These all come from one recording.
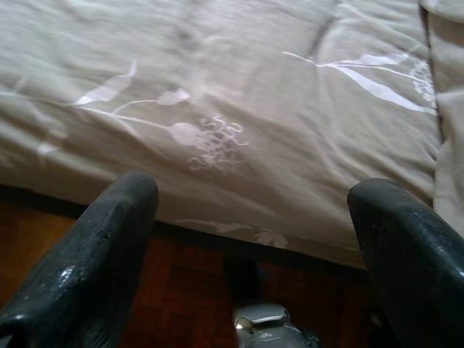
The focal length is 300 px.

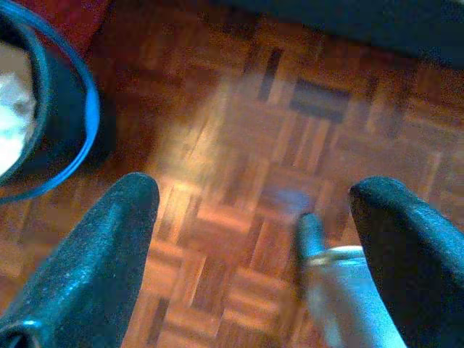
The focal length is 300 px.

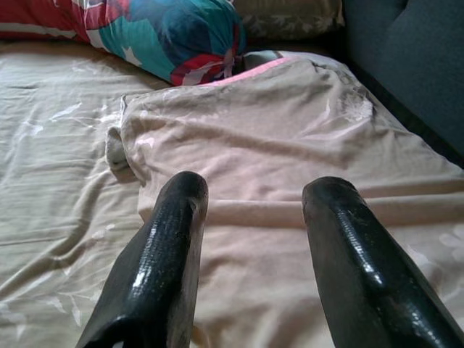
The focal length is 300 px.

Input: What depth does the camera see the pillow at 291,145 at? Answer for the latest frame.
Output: 15.2 in, roughly.
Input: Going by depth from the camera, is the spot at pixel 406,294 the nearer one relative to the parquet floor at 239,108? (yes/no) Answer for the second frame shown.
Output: Yes
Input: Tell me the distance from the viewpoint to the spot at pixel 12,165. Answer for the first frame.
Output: Roughly 12.1 in from the viewpoint.
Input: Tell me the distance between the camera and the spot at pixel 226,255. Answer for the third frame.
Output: Somewhere near 11.1 in.
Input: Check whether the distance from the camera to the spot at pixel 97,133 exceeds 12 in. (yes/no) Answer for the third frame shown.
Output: Yes
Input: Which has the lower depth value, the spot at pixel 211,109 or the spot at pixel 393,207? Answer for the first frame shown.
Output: The spot at pixel 393,207 is closer to the camera.
